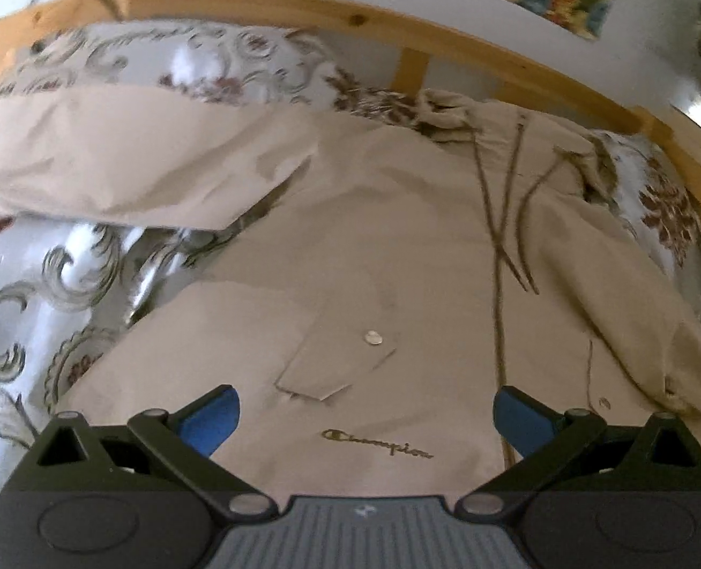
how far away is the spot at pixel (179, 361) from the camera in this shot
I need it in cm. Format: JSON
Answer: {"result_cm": 24.4}
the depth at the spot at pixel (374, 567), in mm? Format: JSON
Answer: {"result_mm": 45}
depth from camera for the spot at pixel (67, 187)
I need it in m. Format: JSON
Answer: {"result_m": 0.277}
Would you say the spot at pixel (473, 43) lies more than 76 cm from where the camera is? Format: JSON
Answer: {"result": false}
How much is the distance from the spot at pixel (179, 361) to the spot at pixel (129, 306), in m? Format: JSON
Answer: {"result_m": 0.059}
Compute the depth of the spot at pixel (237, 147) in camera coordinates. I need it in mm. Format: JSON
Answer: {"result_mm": 381}
